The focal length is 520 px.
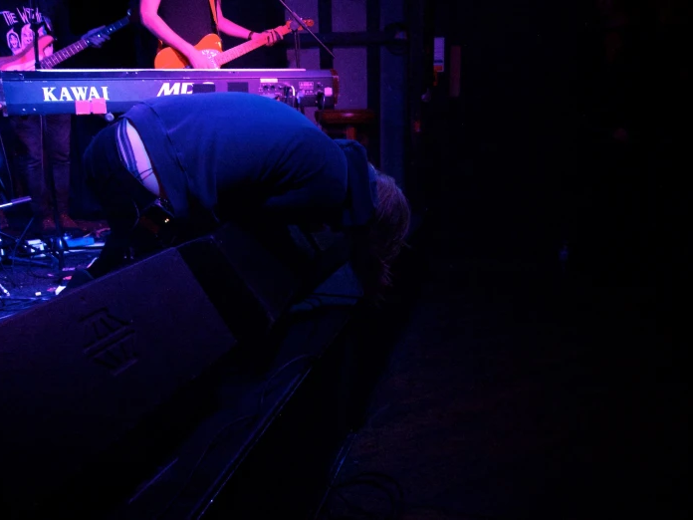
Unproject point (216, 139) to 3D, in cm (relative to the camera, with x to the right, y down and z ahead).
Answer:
(-32, -30, 130)

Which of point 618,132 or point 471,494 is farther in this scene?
point 618,132

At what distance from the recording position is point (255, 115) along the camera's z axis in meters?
1.36

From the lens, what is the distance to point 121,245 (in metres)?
1.54

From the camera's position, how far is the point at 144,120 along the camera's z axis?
1306 millimetres

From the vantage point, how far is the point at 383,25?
14.2ft

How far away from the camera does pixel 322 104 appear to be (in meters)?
2.89

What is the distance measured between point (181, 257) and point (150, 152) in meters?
0.32

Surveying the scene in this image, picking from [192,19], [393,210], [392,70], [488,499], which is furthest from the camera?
[392,70]

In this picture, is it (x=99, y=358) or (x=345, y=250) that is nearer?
(x=99, y=358)

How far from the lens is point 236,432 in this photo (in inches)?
42.9

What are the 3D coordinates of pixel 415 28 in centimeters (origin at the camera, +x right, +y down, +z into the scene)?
(53, -176, 397)

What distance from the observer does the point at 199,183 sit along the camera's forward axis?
4.24 feet

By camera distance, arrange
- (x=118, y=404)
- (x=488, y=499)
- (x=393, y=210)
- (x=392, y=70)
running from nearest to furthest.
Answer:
(x=118, y=404) < (x=488, y=499) < (x=393, y=210) < (x=392, y=70)

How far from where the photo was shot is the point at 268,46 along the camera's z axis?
14.7 ft

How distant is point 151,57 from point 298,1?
1.31m

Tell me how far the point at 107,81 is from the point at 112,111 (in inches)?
5.4

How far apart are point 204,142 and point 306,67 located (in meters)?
3.60

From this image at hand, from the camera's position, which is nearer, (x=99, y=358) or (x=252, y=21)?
(x=99, y=358)

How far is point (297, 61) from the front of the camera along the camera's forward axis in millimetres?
3166

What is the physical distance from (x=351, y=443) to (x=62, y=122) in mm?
3343

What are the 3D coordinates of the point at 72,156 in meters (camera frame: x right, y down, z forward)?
(-2.08, -0.78, 4.03)

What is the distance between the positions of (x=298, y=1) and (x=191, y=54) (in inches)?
62.3
